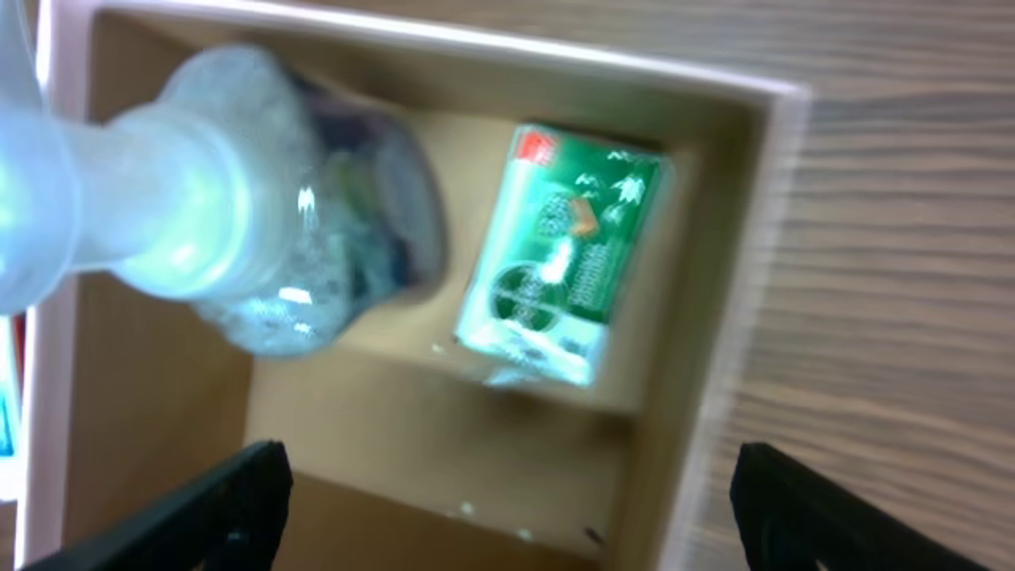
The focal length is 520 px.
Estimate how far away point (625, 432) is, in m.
0.22
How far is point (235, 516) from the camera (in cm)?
7.8
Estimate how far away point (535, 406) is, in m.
0.23
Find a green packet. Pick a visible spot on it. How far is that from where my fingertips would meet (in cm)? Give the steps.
Where the fingertips would meet: at (501, 472), depth ≈ 9.5 cm
Green packet: at (582, 183), depth ≈ 18.4 cm
Ahead = object depth − fingertip depth = 18.4 − 9.5 = 8.9 cm
Right of the fingertips ≈ 2.9 cm
Down from the fingertips ≈ -7.1 cm
Total distance = √(ahead² + right² + down²) = √(8.9² + 2.9² + (-7.1)²) = 11.7 cm
